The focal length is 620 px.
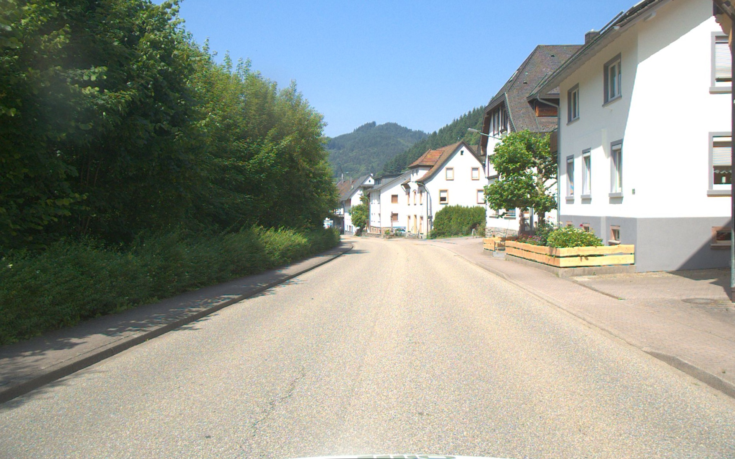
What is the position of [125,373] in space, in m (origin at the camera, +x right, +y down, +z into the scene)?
(-2.97, 1.69, 7.41)

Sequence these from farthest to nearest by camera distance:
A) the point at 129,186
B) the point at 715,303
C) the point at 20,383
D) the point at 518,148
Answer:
the point at 518,148 > the point at 129,186 > the point at 715,303 > the point at 20,383

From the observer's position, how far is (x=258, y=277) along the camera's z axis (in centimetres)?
2034

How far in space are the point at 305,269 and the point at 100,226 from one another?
377 inches

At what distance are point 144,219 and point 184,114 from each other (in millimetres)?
3184

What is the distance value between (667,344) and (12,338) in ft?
28.9

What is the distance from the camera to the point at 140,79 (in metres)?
14.4

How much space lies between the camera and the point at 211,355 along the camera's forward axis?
321 inches

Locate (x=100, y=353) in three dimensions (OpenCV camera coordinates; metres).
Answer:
(-3.62, 1.61, 8.21)

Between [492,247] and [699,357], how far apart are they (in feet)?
84.0

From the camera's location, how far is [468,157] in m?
79.4

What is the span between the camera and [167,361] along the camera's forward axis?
26.0 feet

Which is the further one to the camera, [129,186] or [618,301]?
[129,186]

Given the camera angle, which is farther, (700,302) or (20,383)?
(700,302)

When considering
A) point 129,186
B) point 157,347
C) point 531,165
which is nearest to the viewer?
point 157,347

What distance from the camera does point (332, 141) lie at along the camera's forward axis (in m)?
39.3

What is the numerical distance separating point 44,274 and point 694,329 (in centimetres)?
984

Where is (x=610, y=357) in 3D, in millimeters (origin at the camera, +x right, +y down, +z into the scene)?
(2949, 1560, 7682)

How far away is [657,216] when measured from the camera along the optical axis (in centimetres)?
1877

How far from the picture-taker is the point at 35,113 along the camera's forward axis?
33.0 feet

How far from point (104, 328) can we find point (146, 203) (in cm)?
979

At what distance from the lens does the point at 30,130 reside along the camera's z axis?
33.7 feet

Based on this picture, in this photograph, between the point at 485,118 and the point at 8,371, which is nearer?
the point at 8,371
